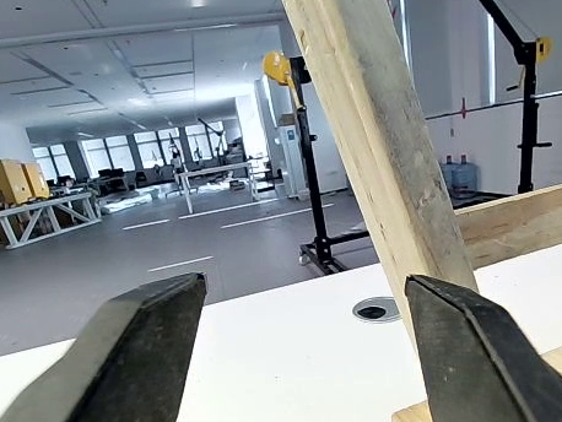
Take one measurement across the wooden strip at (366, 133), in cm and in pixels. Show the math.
True size ~ 3.3 cm
Opposite edges: (337, 144), (421, 113)
Size in pixels = sqrt((421 - 337)**2 + (144 - 113)**2) = 90 px
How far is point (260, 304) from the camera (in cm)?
44.6
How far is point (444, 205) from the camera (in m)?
0.126
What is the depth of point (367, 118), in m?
0.118
